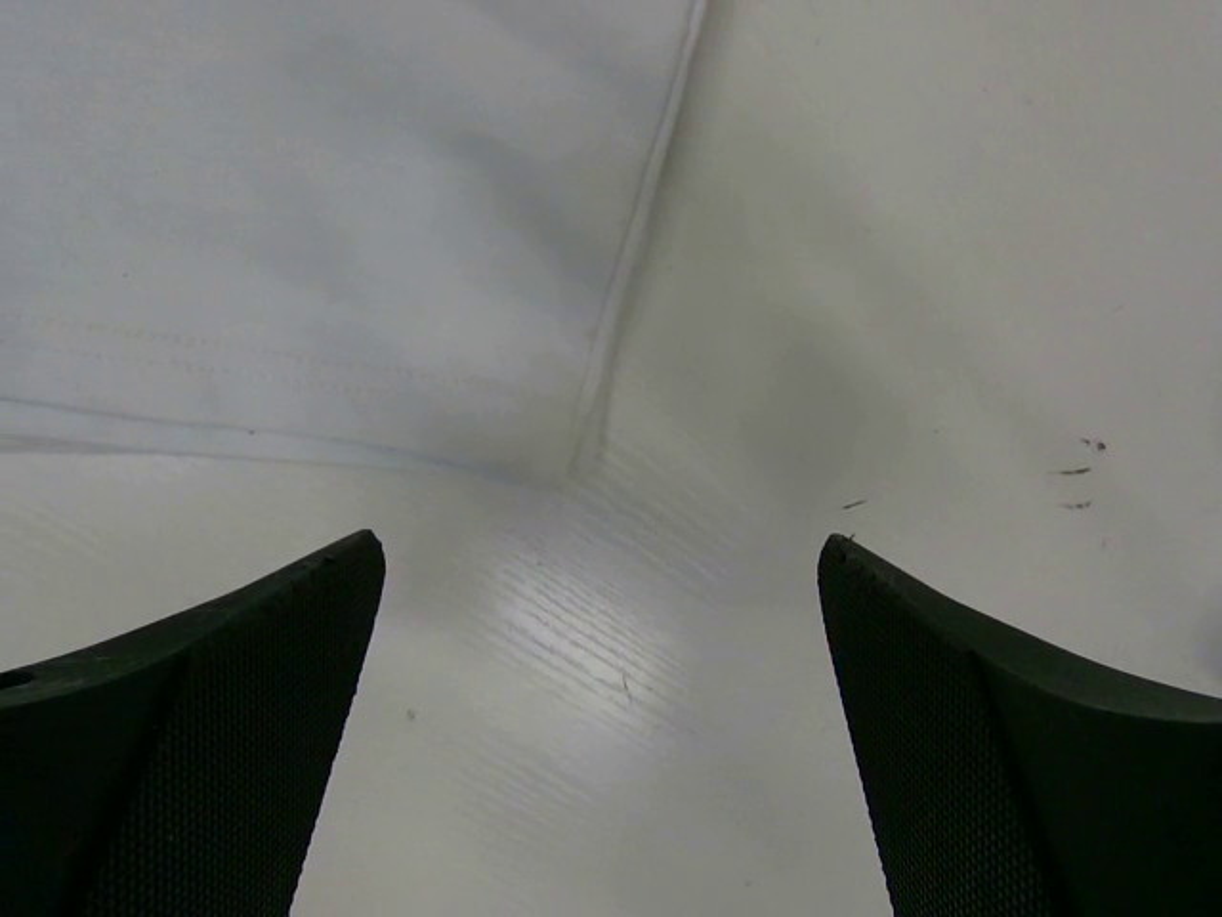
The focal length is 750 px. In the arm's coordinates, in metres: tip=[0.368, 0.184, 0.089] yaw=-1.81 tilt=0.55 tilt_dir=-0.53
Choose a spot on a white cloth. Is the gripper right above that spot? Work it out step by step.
White cloth: at (319, 230)
Spot straight below the gripper: (566, 434)
Offset right in the image ≈ -0.060 m
Offset up in the image ≈ 0.057 m
Image right, in the arm's axes = (cos(yaw), sin(yaw)) = (cos(-1.81), sin(-1.81)) = (-0.237, -0.972)
Image up, in the arm's axes = (-sin(yaw), cos(yaw)) = (0.972, -0.237)
Move = offset right * image right + offset up * image up = -0.060 * (-0.237, -0.972) + 0.057 * (0.972, -0.237) = (0.070, 0.045) m
New position = tip + move = (0.368, 0.184) + (0.070, 0.045) = (0.438, 0.229) m
Distance to move = sqrt(0.070^2 + 0.045^2) = 0.083 m
Lined up (within 0.02 m)? 0.083 >= 0.02, so no
